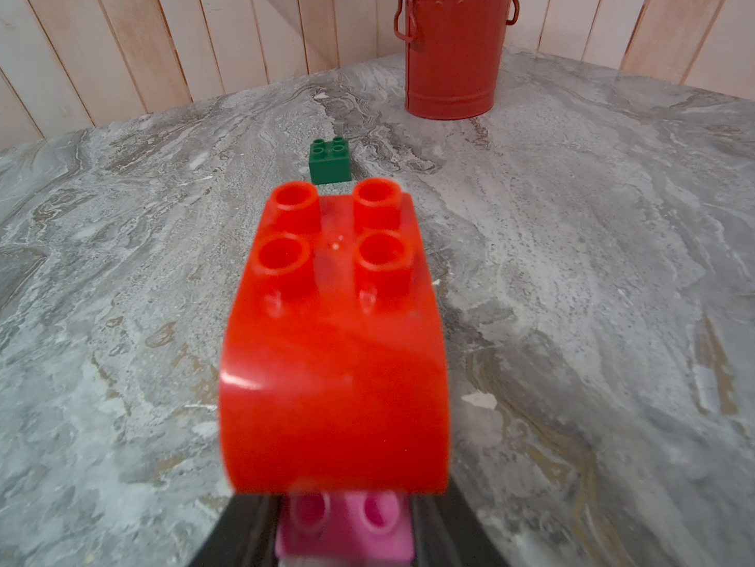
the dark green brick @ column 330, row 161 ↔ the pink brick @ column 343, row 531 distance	23.2 centimeters
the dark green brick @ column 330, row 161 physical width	3.2 centimeters
